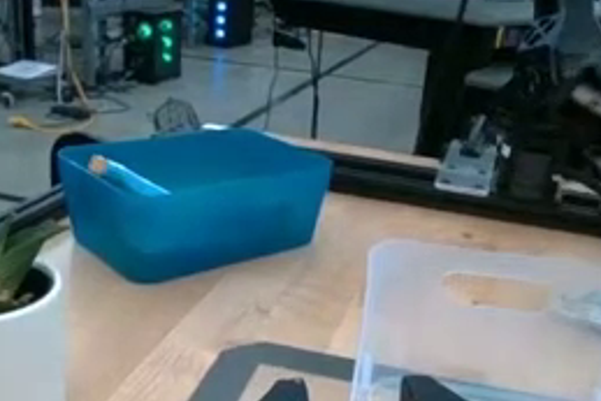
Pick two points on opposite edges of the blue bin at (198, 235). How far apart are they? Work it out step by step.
Physical size: about 19.4 cm
Edge pixels: (71, 218), (323, 191)
Size in pixels = sqrt((323 - 71)^2 + (218 - 191)^2) = 253 px
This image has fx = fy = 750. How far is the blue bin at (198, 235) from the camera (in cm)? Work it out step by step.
Distance from the camera = focal length * physical size / size in pixels = 750 * 19.4 / 253 = 57.5 cm
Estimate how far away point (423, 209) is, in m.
0.716
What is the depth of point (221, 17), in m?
4.024
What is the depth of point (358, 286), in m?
0.551
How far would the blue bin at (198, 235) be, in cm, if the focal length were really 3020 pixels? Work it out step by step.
Distance from the camera = focal length * physical size / size in pixels = 3020 * 19.4 / 253 = 231.6 cm
